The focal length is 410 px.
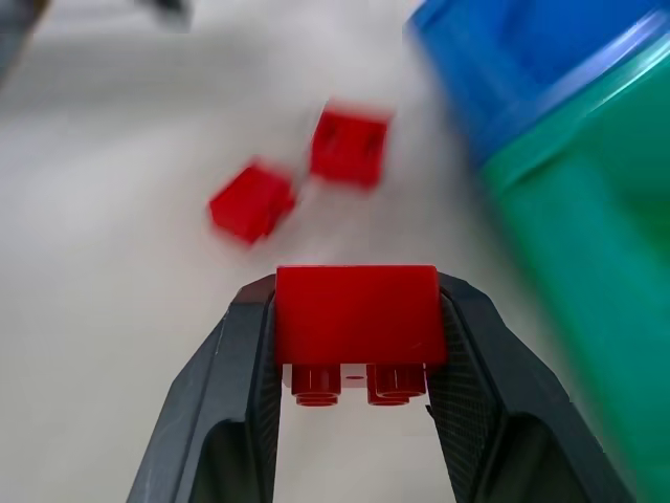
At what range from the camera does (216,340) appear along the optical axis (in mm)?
70

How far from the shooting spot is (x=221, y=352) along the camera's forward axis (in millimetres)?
67

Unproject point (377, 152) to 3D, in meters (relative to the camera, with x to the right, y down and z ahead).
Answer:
(0.021, -0.044, 0.186)

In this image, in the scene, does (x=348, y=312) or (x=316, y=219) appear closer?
(x=348, y=312)

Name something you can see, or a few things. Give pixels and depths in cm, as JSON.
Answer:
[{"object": "held brick", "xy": [356, 313], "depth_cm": 7.9}]

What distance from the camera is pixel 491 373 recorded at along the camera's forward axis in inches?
2.44

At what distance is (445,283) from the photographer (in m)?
0.085

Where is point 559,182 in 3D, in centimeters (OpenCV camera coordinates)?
(7.3, -2.1, 13.2)

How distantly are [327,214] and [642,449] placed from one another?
135 mm

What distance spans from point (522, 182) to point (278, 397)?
0.111 metres

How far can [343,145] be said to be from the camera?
18.9cm

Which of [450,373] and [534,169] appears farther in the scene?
[534,169]

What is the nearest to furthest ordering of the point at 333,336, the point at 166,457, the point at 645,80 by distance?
1. the point at 166,457
2. the point at 333,336
3. the point at 645,80

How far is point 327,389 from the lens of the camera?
0.080 metres

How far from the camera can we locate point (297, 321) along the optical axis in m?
0.079

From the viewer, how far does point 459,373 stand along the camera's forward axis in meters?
0.070

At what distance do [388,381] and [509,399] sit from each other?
0.026 meters

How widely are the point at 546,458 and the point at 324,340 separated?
0.039 m
